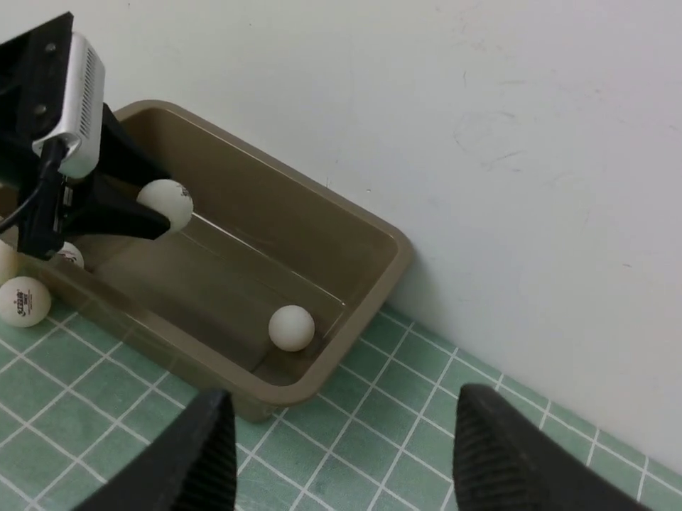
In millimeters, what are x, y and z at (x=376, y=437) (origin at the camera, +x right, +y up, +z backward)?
(30, -152, -535)

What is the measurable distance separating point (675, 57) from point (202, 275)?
423mm

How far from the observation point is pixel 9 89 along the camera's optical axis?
0.357 meters

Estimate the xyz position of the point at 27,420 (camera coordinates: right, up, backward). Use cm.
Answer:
(-22.9, -12.1, -46.5)

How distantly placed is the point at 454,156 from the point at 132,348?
0.308 metres

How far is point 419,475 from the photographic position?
522mm

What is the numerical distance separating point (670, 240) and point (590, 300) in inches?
3.30

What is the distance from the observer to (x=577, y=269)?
532mm

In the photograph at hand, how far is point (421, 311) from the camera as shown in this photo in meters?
0.637

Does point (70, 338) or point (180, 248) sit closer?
point (70, 338)

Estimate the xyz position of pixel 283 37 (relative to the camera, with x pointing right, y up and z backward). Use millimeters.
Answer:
(-48, 183, -544)

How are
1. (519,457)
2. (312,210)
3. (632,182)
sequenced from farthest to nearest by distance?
1. (312,210)
2. (632,182)
3. (519,457)

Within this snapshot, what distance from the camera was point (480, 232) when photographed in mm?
556

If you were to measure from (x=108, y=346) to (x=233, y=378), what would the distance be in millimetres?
154

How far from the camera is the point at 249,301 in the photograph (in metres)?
0.607

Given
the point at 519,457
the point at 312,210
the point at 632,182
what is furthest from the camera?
the point at 312,210

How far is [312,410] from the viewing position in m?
0.537

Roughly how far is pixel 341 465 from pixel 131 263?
270 millimetres

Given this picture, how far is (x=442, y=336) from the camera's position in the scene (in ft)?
2.091

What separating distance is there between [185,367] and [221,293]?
0.421 ft

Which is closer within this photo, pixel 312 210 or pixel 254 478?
pixel 254 478

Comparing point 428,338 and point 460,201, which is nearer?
point 460,201

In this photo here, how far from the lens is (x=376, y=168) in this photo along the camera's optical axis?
57.1 centimetres
